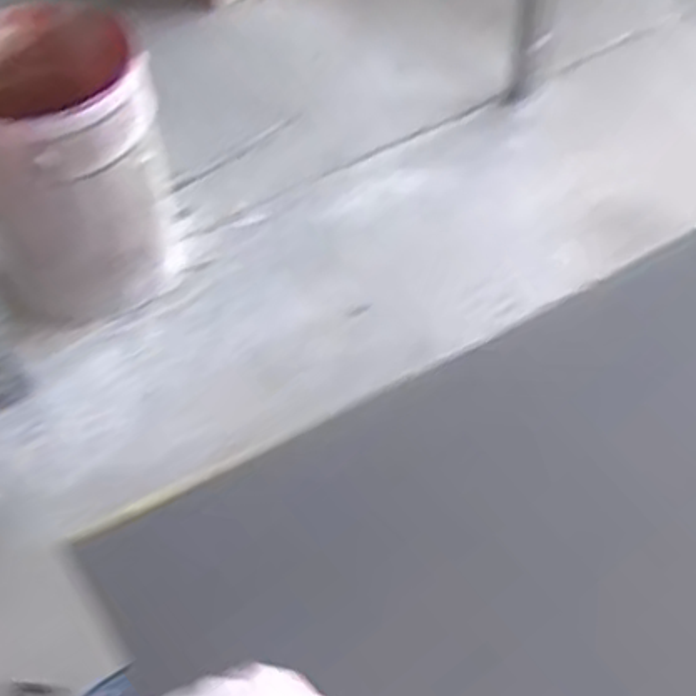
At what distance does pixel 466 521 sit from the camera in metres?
0.864

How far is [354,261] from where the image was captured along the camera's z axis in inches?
62.38

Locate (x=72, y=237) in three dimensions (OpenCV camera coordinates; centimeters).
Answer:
(-41.7, -16.3, 142.8)

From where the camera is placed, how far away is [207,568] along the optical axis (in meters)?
1.274

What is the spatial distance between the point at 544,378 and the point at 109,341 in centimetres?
85.7

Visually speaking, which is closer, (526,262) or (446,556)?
(446,556)

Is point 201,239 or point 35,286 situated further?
point 201,239

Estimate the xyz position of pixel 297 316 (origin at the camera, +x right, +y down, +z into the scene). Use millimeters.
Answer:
(-82, -48, 1529)

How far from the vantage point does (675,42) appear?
6.463 ft

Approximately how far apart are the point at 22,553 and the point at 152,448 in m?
0.237

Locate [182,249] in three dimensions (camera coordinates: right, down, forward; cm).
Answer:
(-28.8, -16.7, 164.3)

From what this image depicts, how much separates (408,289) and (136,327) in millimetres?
444

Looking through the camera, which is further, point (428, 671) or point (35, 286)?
point (35, 286)

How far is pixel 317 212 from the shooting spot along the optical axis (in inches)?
65.61

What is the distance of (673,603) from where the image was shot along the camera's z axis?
84.1 centimetres

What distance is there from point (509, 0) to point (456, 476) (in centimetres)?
141.3

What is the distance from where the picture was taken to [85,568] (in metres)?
1.265

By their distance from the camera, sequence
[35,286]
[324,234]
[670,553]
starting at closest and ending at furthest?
[670,553]
[35,286]
[324,234]

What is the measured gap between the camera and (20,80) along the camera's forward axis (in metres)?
1.414

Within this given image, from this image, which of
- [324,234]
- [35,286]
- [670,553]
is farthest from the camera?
[324,234]

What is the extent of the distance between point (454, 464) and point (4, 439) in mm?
820

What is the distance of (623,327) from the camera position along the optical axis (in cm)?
81.3

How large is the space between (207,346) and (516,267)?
1.707 feet
